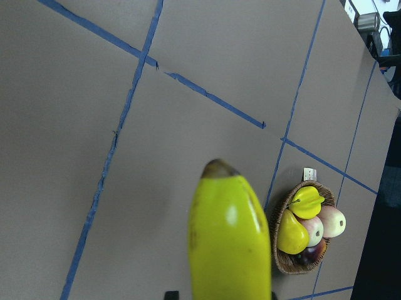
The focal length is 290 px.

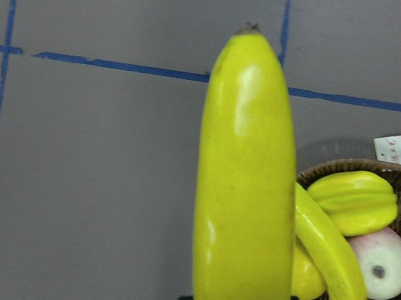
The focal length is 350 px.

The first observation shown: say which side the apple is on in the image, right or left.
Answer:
Right
